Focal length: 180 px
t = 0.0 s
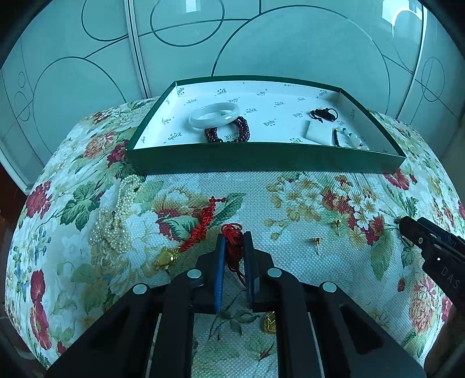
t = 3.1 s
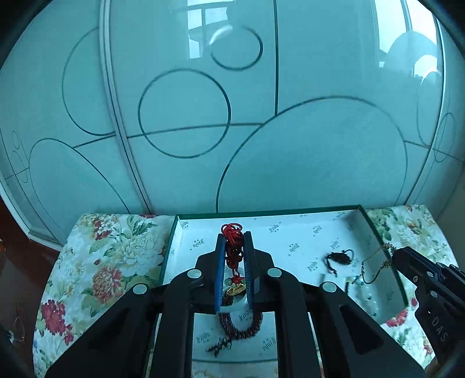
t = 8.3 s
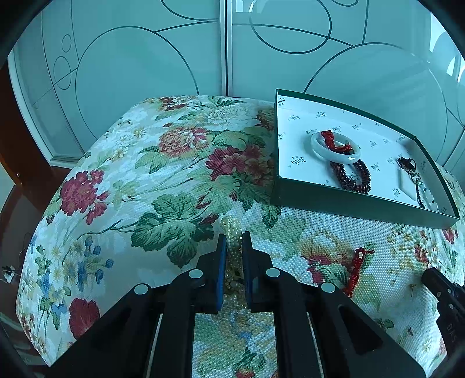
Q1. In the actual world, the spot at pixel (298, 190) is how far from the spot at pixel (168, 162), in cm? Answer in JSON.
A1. {"answer_cm": 14.2}

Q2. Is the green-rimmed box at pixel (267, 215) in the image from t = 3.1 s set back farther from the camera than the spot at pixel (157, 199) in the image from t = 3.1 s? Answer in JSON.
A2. {"answer": false}

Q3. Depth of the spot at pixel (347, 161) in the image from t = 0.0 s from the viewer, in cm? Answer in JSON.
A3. {"answer_cm": 15.9}

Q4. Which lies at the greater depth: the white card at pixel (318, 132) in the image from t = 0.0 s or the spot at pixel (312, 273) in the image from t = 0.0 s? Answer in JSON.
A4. {"answer": "white card at pixel (318, 132) in the image from t = 0.0 s"}

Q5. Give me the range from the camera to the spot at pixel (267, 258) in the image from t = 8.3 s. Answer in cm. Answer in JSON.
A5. {"answer_cm": 8.9}

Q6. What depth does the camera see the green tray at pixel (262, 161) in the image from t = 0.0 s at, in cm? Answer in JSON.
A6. {"answer_cm": 16.1}

